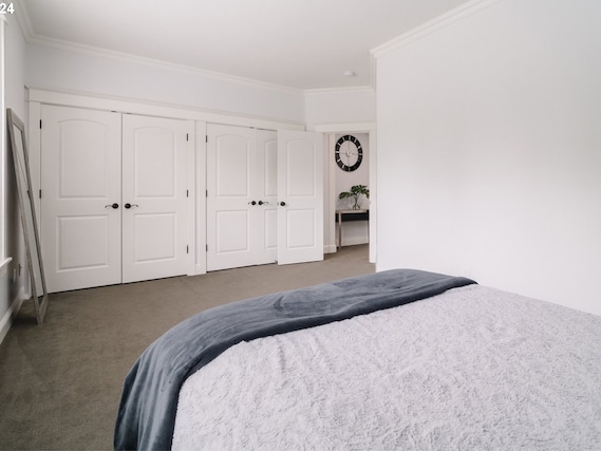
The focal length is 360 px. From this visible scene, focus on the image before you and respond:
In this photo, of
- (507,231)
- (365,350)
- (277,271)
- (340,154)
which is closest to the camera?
(365,350)

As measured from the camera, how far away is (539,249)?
8.17 feet

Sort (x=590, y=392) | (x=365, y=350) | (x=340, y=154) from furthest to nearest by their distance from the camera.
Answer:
1. (x=340, y=154)
2. (x=365, y=350)
3. (x=590, y=392)

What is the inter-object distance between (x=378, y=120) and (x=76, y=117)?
3.12 meters

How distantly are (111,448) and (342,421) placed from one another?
4.03 ft

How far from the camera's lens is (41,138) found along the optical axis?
3515mm

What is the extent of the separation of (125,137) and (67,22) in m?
1.13

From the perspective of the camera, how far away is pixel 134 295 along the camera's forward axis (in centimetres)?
355

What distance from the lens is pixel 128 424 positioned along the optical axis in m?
1.25

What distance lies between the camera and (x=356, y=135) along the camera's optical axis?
7.11 meters

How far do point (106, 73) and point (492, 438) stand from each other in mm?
4443

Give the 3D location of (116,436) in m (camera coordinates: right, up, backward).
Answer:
(-0.68, -0.79, -1.35)

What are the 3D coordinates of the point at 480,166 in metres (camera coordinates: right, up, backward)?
(1.44, 0.47, -2.87)

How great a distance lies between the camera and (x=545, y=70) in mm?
2416

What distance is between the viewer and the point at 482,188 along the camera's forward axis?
2.86m

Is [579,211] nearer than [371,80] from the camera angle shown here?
Yes

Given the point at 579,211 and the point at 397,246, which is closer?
the point at 579,211

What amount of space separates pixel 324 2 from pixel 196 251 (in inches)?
119

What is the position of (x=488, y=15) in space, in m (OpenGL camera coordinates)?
(1.45, 1.62, -2.76)

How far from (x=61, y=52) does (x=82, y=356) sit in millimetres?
3059

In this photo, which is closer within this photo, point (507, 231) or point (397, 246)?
point (507, 231)

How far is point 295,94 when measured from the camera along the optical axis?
516cm

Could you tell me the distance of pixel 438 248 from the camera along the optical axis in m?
3.23
